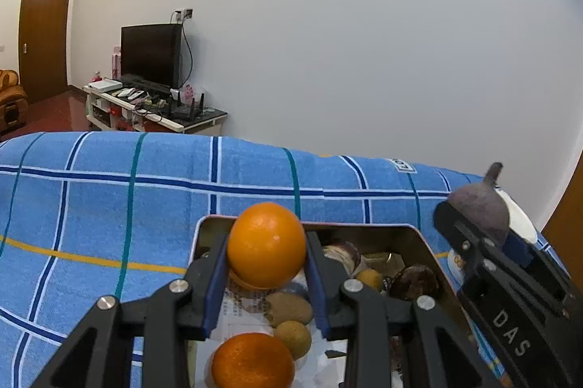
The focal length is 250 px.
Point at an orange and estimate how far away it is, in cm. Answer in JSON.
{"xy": [267, 246], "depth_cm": 9.4}
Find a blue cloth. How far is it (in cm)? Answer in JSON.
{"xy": [61, 257], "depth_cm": 15.6}
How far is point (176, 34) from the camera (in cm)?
127.9
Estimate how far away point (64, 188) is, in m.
0.184
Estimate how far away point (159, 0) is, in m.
1.388
